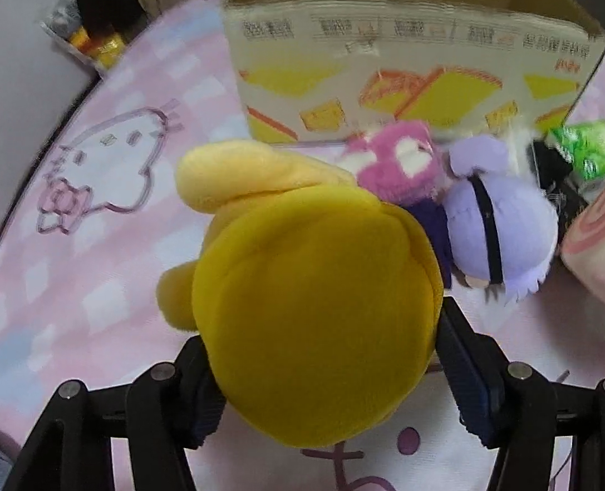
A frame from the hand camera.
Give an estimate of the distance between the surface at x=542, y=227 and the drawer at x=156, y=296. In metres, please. not in view
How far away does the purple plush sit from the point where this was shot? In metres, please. 0.149
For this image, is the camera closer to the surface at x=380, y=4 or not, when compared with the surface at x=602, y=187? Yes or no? yes
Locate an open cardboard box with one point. x=401, y=36
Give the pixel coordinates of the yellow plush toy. x=312, y=297
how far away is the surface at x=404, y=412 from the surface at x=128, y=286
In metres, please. 0.185
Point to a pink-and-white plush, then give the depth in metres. x=401, y=164, 0.170 meters
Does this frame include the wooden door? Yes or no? no
